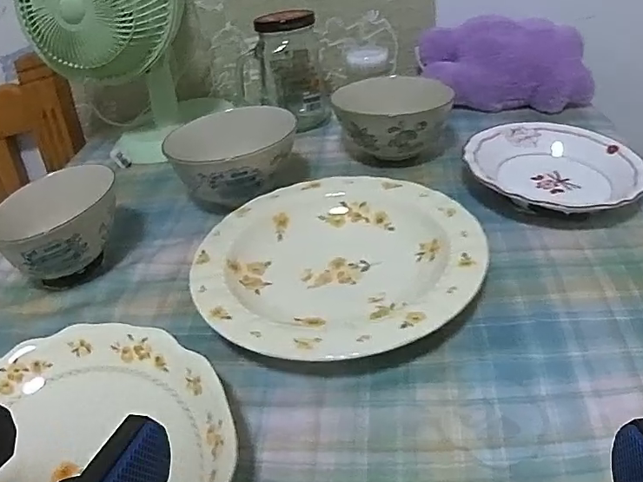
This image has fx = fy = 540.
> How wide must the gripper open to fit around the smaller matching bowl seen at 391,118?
10.0 cm
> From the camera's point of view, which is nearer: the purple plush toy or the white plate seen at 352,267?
The white plate
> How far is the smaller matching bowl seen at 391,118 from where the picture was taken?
46.7 cm
